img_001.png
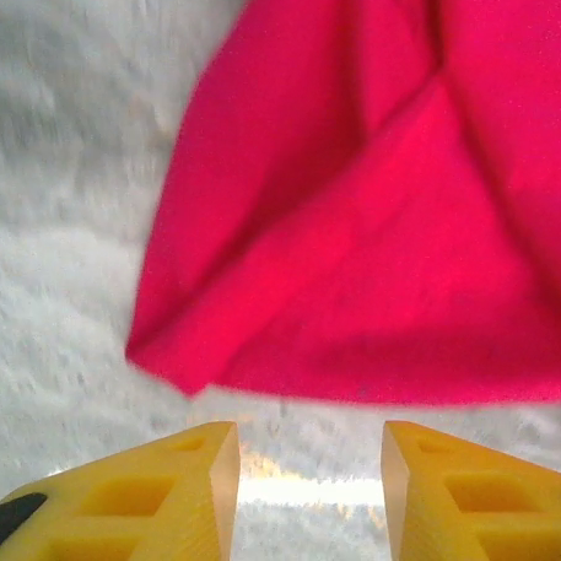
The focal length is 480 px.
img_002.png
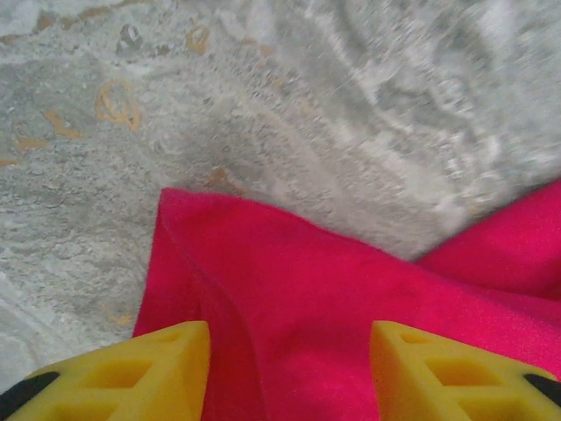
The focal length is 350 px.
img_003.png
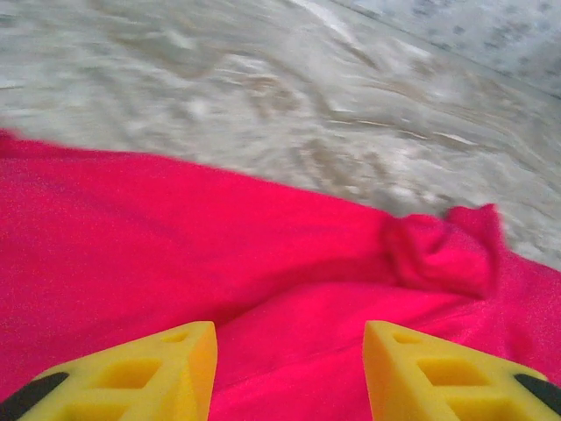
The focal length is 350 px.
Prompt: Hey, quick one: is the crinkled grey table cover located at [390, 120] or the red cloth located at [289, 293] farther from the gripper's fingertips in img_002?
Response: the crinkled grey table cover

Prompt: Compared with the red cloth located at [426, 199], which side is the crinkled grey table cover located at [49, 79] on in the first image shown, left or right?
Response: left

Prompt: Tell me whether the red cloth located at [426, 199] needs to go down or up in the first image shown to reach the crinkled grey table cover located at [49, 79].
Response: up

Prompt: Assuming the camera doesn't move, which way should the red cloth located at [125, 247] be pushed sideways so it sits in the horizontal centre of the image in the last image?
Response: right

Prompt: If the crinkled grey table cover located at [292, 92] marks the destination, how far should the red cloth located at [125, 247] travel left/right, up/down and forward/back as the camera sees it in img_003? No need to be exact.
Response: 4 in right, 5 in up and 4 in forward

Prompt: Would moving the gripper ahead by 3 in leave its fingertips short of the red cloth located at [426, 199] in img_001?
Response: yep

